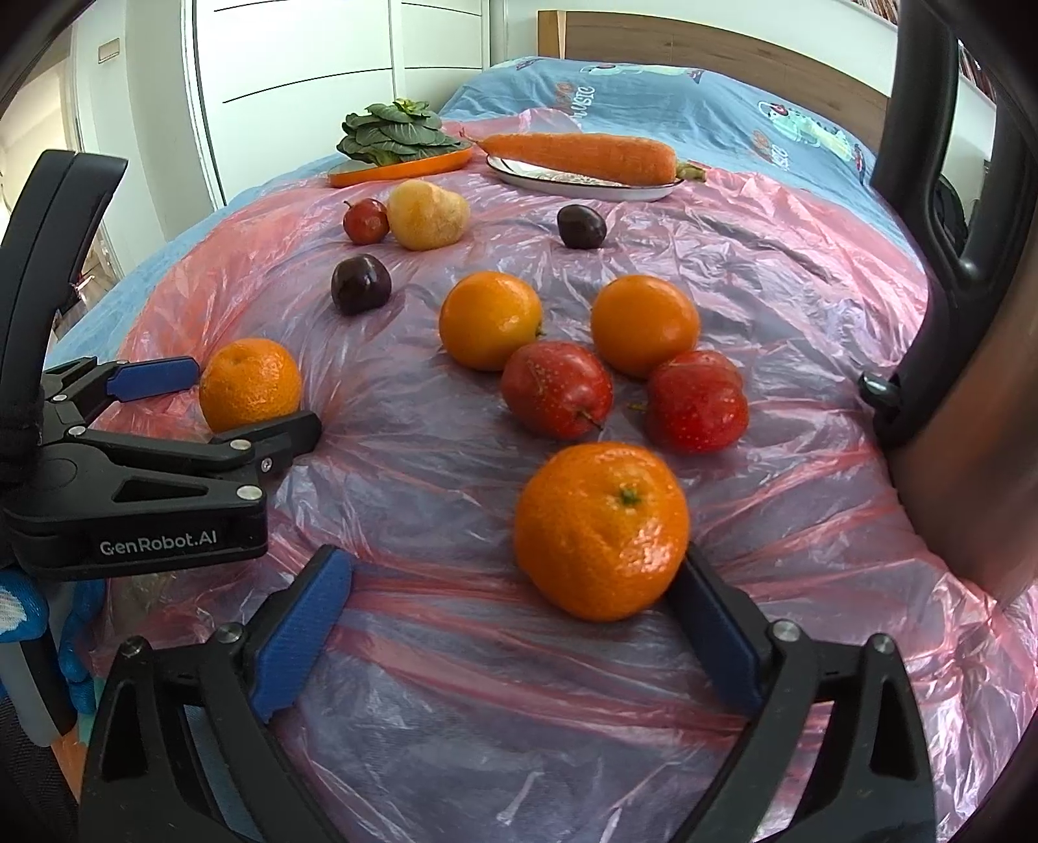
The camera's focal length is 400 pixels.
the small red fruit near (556,388) broader than 2.7 inches
Answer in JSON.
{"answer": false}
Tell which is farther away: the orange dish or the large carrot near (643,162). Answer in JSON.
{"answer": "orange dish"}
